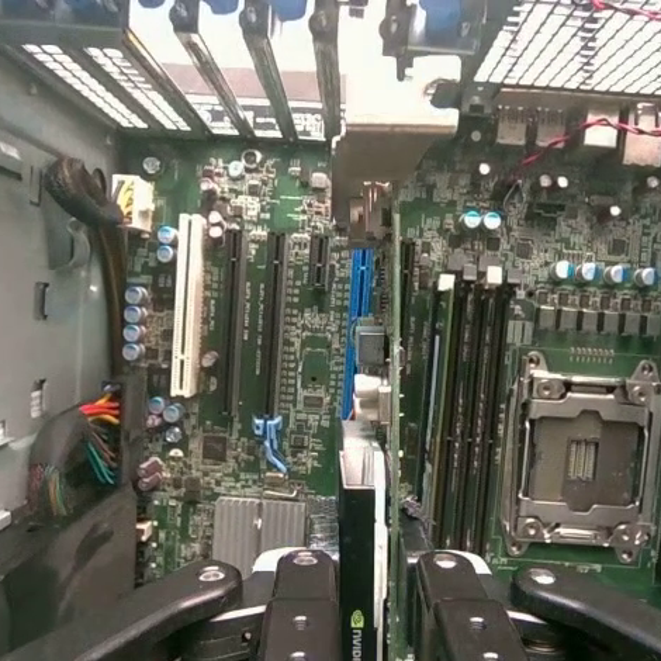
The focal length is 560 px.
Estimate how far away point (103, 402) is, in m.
0.24
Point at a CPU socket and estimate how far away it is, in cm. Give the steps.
Location: (582, 435)
Edge pixels: (575, 544), (588, 377)
Apparent size = sqrt((588 - 575)^2 + (544 - 377)^2) = 168 px
Physical size: about 8.3 cm
Depth = focal length * physical size / apparent size = 560 * 8.3 / 168 = 27.7 cm
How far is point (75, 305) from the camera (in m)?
0.24
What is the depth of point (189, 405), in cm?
27.5
